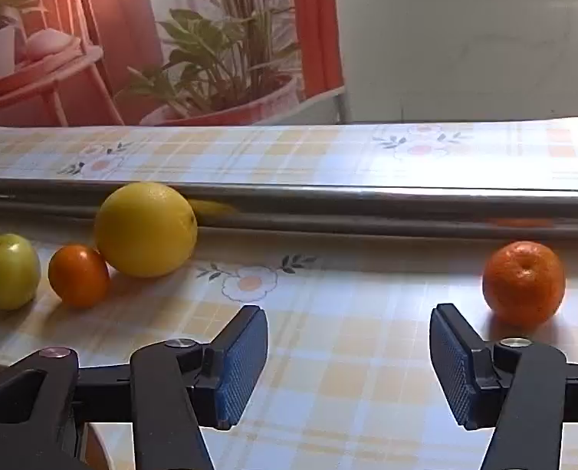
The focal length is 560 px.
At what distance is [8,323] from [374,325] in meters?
0.23

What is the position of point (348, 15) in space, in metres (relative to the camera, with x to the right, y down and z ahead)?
(0.139, -0.534, 1.325)

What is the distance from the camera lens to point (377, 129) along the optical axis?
453mm

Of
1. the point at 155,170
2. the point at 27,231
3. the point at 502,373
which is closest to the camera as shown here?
the point at 502,373

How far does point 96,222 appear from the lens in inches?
12.83

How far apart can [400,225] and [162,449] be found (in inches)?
10.16

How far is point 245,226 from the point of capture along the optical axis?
0.35 m

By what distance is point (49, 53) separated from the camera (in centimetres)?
92.6

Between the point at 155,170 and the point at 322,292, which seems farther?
the point at 155,170

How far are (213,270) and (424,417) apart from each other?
158mm

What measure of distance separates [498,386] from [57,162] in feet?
1.63

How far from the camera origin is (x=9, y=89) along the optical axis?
0.92 metres

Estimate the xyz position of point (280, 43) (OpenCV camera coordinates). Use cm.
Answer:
(-2.3, -38.9, 112.8)

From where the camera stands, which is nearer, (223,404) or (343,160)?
(223,404)

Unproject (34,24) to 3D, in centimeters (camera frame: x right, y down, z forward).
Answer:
(-45.7, -35.5, 88.8)

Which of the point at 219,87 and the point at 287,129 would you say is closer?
the point at 287,129

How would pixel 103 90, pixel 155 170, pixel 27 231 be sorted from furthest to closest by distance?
pixel 103 90
pixel 155 170
pixel 27 231

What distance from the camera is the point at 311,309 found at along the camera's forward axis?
0.978 ft

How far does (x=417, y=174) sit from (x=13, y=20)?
0.81 meters

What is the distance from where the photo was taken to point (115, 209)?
1.044 ft

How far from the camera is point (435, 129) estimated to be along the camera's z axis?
0.44 m

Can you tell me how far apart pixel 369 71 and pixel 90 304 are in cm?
121.6

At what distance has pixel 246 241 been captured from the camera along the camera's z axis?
353 millimetres
